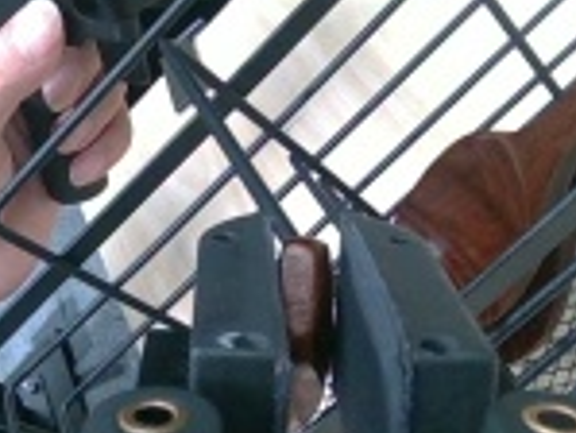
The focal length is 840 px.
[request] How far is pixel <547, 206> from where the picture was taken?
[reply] about 16.6 cm
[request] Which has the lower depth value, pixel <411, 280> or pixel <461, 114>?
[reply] pixel <411, 280>
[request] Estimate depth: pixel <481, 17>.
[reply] about 32.3 cm
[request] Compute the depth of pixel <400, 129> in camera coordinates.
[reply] about 32.5 cm
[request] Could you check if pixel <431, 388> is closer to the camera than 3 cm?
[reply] nope
